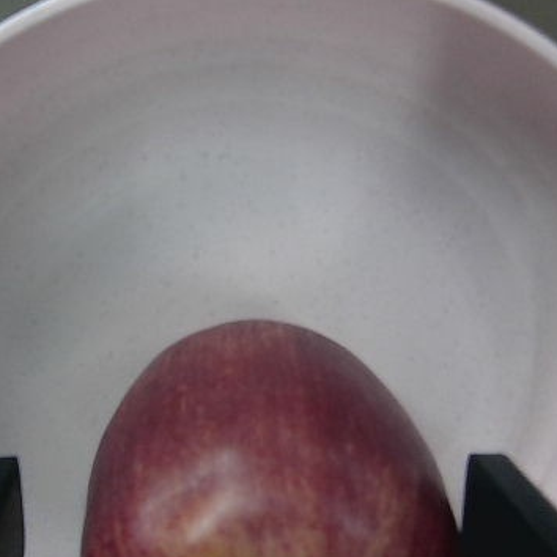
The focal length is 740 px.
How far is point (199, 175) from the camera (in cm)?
16.0
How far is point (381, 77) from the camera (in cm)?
14.5
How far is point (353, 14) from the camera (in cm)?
13.5
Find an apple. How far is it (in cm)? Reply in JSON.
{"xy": [271, 529], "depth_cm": 11.2}
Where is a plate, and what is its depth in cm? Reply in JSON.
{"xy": [329, 143], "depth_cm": 15.6}
